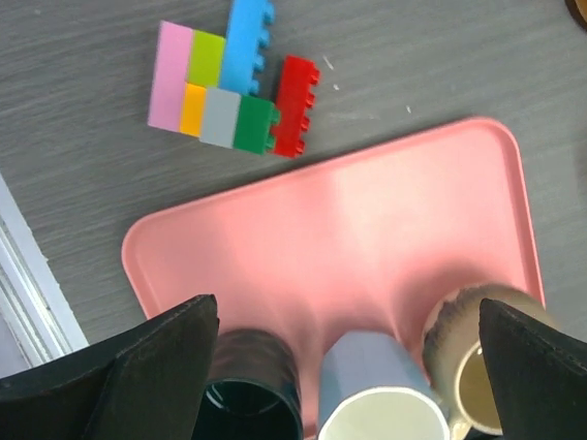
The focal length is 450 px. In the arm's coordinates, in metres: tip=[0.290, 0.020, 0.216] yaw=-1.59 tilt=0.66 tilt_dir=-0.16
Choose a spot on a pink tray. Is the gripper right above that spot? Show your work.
Pink tray: pixel (328, 250)
Spot straight below the gripper: (322, 216)
Error right in the picture: about 0.004 m
Error up in the picture: about -0.027 m
Picture right, in the arm's axes = (cos(yaw), sin(yaw)) = (cos(-1.59), sin(-1.59)) = (-0.019, -1.000)
Picture up, in the arm's axes = (-sin(yaw), cos(yaw)) = (1.000, -0.019)
Move = error right * picture right + error up * picture up = 0.004 * (-0.019, -1.000) + (-0.027) * (1.000, -0.019) = (-0.027, -0.003) m
Target = tip + move = (0.290, 0.020) + (-0.027, -0.003) = (0.263, 0.017) m
Distance to move = sqrt((-0.027)^2 + (-0.003)^2) = 0.027 m
Lined up (within 0.02 m)? 0.027 >= 0.02, so no
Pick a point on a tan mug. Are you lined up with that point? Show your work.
Tan mug: pixel (453, 348)
Spot straight below the gripper: (322, 216)
Error right in the picture: about 0.083 m
Error up in the picture: about -0.080 m
Picture right, in the arm's axes = (cos(yaw), sin(yaw)) = (cos(-1.59), sin(-1.59)) = (-0.019, -1.000)
Picture up, in the arm's axes = (-sin(yaw), cos(yaw)) = (1.000, -0.019)
Move = error right * picture right + error up * picture up = 0.083 * (-0.019, -1.000) + (-0.080) * (1.000, -0.019) = (-0.082, -0.081) m
Target = tip + move = (0.290, 0.020) + (-0.082, -0.081) = (0.208, -0.061) m
Distance to move = sqrt((-0.082)^2 + (-0.081)^2) = 0.115 m
Lined up (within 0.02 m)? 0.115 >= 0.02, so no
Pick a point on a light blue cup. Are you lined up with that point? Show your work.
Light blue cup: pixel (382, 428)
Spot straight below the gripper: (322, 216)
Error right in the picture: about 0.030 m
Error up in the picture: about -0.114 m
Picture right, in the arm's axes = (cos(yaw), sin(yaw)) = (cos(-1.59), sin(-1.59)) = (-0.019, -1.000)
Picture up, in the arm's axes = (-sin(yaw), cos(yaw)) = (1.000, -0.019)
Move = error right * picture right + error up * picture up = 0.030 * (-0.019, -1.000) + (-0.114) * (1.000, -0.019) = (-0.115, -0.028) m
Target = tip + move = (0.290, 0.020) + (-0.115, -0.028) = (0.175, -0.008) m
Distance to move = sqrt((-0.115)^2 + (-0.028)^2) = 0.118 m
Lined up (within 0.02 m)? 0.118 >= 0.02, so no
